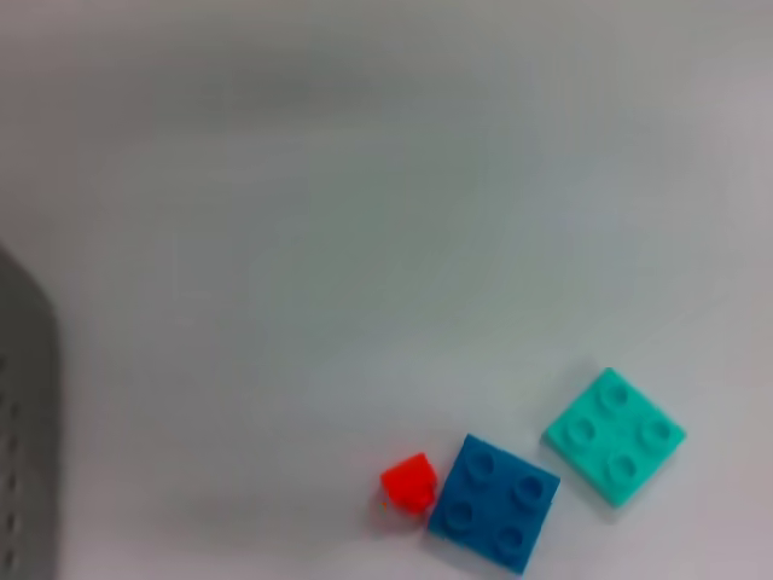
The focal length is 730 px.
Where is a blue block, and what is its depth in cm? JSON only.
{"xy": [495, 500], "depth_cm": 22.6}
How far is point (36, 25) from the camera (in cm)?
32.2
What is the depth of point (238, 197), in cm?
28.3
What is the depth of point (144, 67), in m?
0.31
